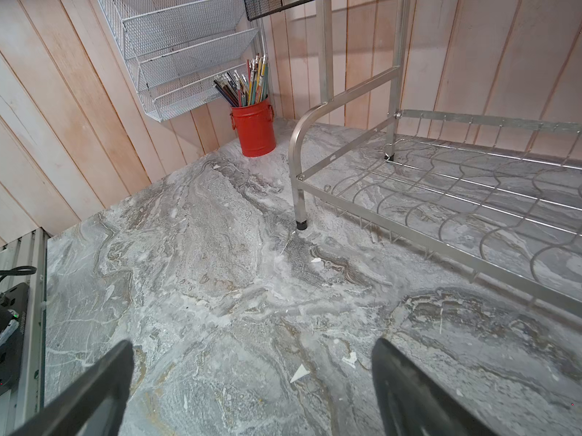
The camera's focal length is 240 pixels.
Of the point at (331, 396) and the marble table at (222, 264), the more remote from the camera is the marble table at (222, 264).
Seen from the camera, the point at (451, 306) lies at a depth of 273 mm.
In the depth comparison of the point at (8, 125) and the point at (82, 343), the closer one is the point at (82, 343).
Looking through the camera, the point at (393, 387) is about 88 mm away.
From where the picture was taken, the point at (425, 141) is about 530 mm away.
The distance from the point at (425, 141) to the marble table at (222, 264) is 455 mm.
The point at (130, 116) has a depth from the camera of 556 mm.
